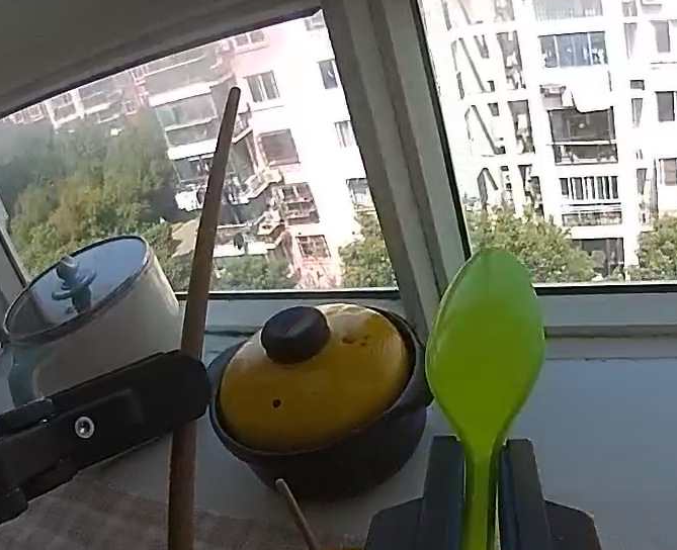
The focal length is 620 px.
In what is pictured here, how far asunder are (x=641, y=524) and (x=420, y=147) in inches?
12.68

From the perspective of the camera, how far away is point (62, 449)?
11.8cm

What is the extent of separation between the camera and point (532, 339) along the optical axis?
0.12 meters

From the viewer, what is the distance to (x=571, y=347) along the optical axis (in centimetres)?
51.0

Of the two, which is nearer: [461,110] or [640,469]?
[640,469]

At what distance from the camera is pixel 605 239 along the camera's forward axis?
0.50 meters

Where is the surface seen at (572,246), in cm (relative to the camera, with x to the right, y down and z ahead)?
(20.2, -2.6, 51.4)

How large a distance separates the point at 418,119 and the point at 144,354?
312 mm

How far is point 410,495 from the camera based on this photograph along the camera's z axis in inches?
16.96

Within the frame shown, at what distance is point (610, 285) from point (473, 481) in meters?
0.46

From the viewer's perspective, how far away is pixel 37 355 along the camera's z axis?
0.49 metres

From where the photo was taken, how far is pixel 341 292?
64.2 cm

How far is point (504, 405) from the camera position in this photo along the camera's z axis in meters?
0.12

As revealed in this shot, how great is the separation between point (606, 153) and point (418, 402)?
0.25m

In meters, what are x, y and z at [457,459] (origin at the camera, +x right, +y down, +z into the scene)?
(0.021, 0.033, 0.108)

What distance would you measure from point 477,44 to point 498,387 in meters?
0.39

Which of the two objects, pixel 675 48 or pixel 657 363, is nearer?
pixel 675 48

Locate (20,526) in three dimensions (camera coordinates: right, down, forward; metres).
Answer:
(-0.322, 0.234, 0.517)

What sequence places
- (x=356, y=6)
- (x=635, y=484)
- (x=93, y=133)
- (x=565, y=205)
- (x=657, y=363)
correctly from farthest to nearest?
(x=93, y=133)
(x=565, y=205)
(x=657, y=363)
(x=356, y=6)
(x=635, y=484)

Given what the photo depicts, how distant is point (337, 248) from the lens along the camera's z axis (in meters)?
0.62

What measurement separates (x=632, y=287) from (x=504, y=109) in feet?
0.65

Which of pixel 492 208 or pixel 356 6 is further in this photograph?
pixel 492 208

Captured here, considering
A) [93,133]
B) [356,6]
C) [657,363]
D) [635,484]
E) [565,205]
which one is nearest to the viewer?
[635,484]
